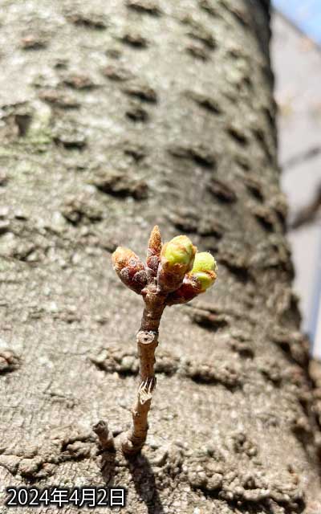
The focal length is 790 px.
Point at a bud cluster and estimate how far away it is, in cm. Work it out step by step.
Pixel: (168, 268)
Edges: (112, 261), (216, 274)
Apparent span = √((216 - 112)² + (274 - 261)²) = 105 px
Actual span ≈ 1.7 cm
Depth = focal length × actual span / apparent span = 790 × 1.7 / 105 = 12.8 cm
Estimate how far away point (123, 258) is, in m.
0.127
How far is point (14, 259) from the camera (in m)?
0.163
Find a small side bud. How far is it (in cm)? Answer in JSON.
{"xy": [175, 262], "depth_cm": 11.8}
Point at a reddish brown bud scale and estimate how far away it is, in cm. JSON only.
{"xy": [154, 250], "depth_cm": 12.7}
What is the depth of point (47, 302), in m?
0.160
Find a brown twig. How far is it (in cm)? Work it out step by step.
Pixel: (158, 292)
Edges: (126, 454), (174, 238)
Apparent span = √((174 - 126)² + (454 - 238)²) = 221 px
Actual span ≈ 3.6 cm
Depth = focal length × actual span / apparent span = 790 × 3.6 / 221 = 12.9 cm
